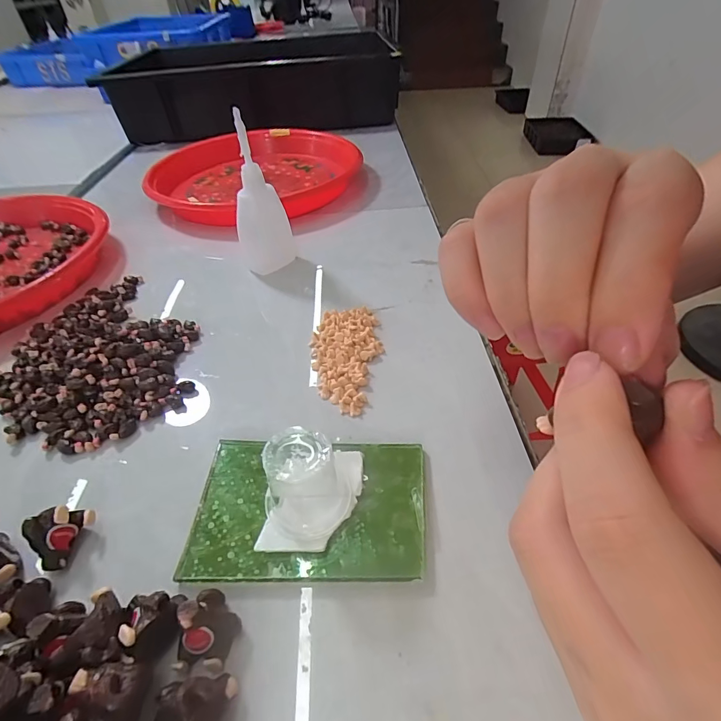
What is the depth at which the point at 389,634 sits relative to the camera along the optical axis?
0.155m

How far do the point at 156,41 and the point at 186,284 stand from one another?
0.708 meters

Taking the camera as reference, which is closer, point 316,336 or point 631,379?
point 631,379

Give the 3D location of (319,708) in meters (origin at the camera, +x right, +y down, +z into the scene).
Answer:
(-0.014, 0.119, 0.140)

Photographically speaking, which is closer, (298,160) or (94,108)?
(298,160)

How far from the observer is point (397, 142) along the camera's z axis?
579 mm

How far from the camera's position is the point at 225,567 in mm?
169

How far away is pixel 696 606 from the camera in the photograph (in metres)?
0.069

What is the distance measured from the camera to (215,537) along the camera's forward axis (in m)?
0.179

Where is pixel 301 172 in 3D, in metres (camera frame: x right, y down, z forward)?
(-0.072, -0.230, 0.503)

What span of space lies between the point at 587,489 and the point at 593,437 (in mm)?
11

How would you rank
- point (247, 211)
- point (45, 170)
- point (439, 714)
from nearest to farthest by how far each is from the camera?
point (439, 714) < point (247, 211) < point (45, 170)

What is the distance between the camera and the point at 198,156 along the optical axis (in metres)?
0.520

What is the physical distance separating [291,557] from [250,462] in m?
0.054

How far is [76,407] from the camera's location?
0.761 feet

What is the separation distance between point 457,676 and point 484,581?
34 mm

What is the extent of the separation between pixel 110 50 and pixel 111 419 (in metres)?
0.868

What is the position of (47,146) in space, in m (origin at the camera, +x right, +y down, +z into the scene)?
(-0.804, -0.549, 1.053)

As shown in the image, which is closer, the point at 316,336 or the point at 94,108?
the point at 316,336

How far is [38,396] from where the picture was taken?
9.52 inches

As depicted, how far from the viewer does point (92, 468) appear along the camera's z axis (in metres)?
0.212

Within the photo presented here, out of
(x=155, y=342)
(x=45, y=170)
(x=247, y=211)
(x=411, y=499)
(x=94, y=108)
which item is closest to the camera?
(x=411, y=499)

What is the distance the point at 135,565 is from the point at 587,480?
182 mm
